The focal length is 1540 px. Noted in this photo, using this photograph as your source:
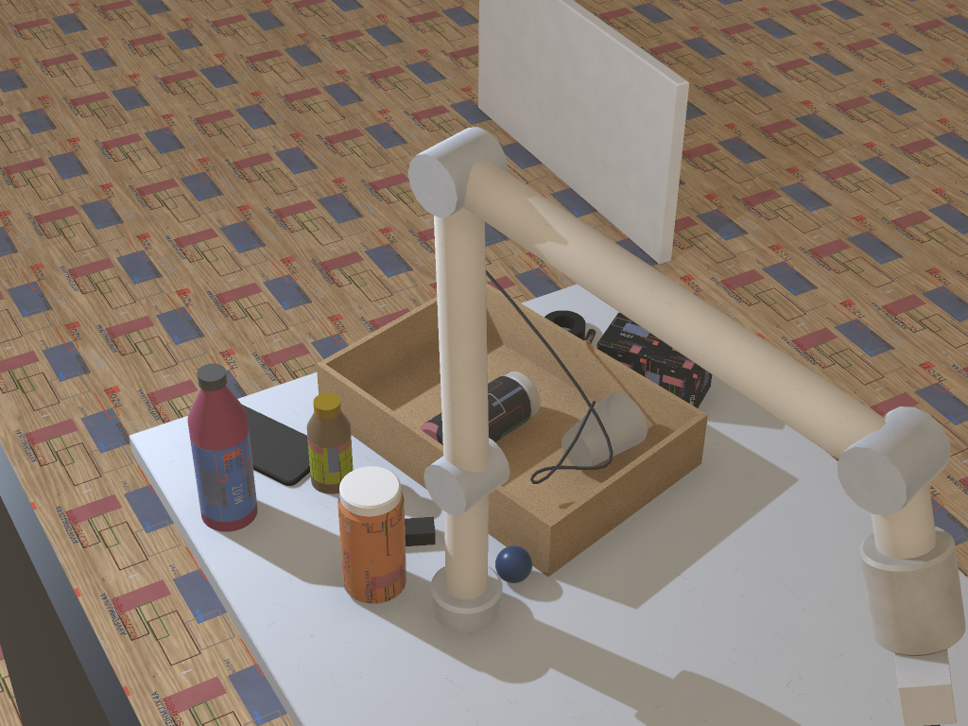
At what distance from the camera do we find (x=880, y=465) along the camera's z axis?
109.3 cm

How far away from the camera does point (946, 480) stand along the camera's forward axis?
2951 mm

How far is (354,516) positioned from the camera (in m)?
1.542

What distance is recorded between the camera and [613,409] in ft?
5.795

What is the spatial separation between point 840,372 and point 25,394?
167.7 cm

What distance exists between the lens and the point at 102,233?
358.8 centimetres

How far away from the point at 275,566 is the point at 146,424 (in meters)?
1.469

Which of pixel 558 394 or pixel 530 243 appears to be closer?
pixel 530 243

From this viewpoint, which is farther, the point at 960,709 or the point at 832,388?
the point at 960,709

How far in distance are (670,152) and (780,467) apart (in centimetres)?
163.4

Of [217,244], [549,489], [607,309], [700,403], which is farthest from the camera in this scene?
[217,244]

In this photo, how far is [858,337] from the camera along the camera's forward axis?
10.831ft

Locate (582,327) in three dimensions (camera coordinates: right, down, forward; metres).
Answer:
(0.126, -0.045, 1.968)

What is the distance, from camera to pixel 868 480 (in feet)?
3.636

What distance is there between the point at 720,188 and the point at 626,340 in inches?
78.46

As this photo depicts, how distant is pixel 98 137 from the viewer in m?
3.930

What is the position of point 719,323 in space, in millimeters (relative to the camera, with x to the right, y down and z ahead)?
(179, -30, 1172)

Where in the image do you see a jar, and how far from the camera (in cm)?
(372, 534), 154.9 cm
